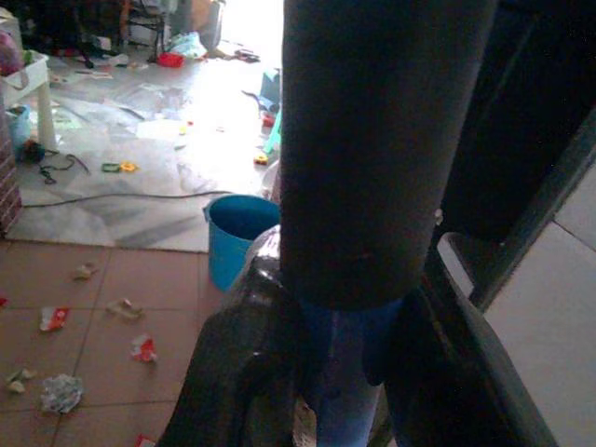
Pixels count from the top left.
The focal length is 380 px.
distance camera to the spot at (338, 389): 7.5 centimeters
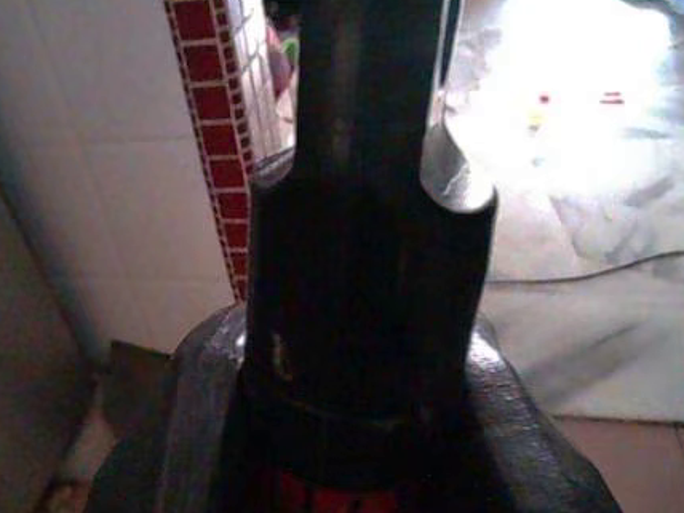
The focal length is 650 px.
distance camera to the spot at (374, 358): 6.3 centimeters
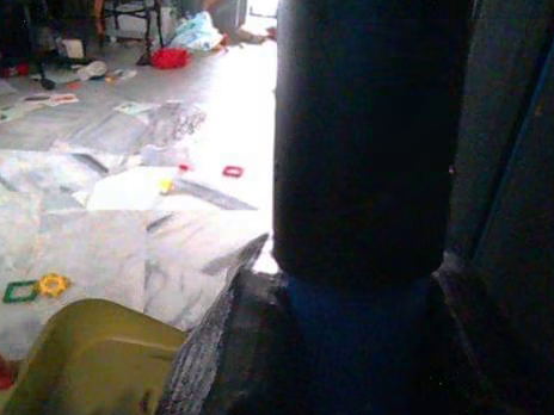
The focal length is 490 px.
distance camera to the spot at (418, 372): 7.0 centimeters
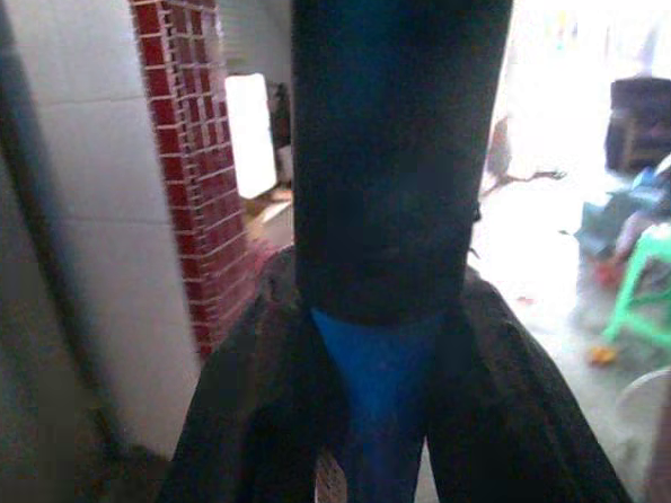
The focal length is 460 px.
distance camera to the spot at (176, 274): 88.0 centimeters
